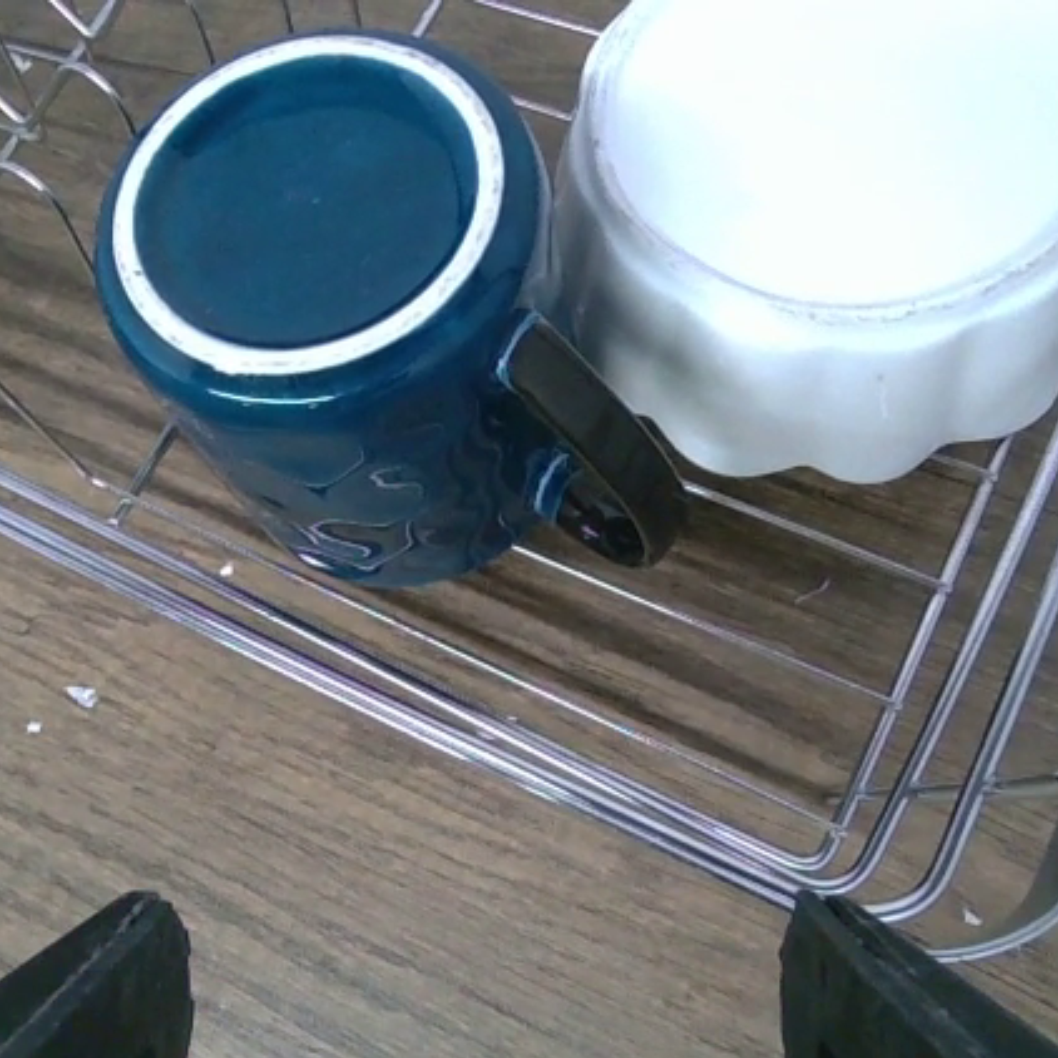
How wide does the hand have to open to take the dark blue mug at pixel (x=329, y=277), in inches? Just the number.
=> 2.8
Checking: how far is the dark blue mug at pixel (x=329, y=277) from the white scalloped dish at pixel (x=863, y=214), in inches? Just the number.
=> 4.3
If you measured the dark blue mug at pixel (x=329, y=277) with a tape, what would you get along its longest side, in inches? Just the number.
=> 4.6
what depth is the dark blue mug at pixel (x=329, y=277) at
Give it in inches. Just the number.
=> 6.5
How far away from the viewer does the white scalloped dish at pixel (x=863, y=214) sit, in inches? Just the number.
=> 7.7
